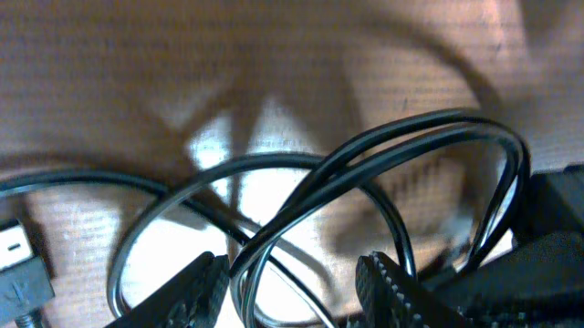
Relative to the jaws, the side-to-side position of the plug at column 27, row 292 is 8 cm to the left.
